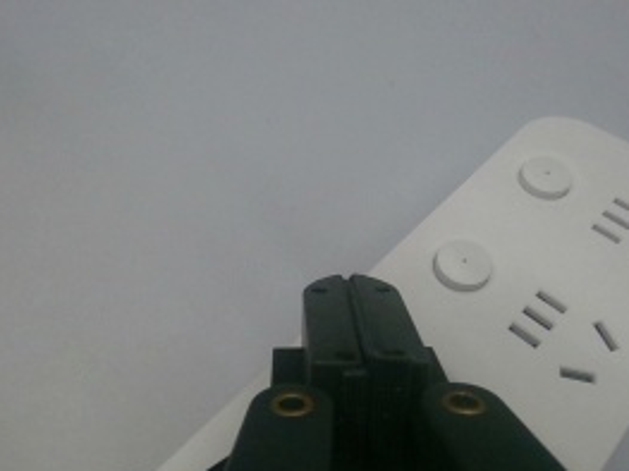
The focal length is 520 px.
Query: What's the minimum gripper opening that fits around the round button at x=462, y=264 in mm? No need to be exact.
Result: 14 millimetres
